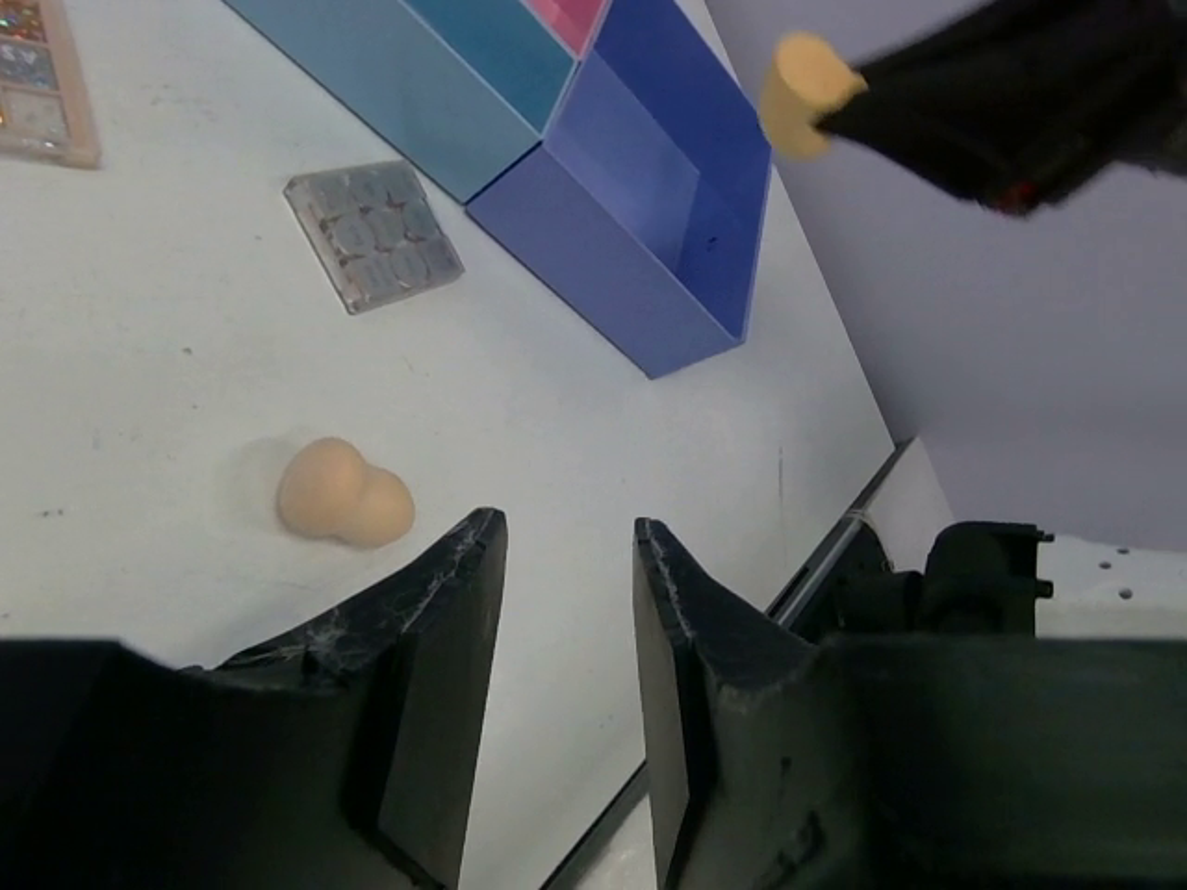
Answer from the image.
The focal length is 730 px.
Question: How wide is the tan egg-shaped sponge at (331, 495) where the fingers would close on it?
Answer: roughly 3.3 cm

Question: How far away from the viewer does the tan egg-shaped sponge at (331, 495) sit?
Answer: roughly 27.8 cm

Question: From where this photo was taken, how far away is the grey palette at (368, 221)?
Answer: roughly 34.9 cm

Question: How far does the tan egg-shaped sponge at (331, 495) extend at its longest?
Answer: roughly 5.4 cm

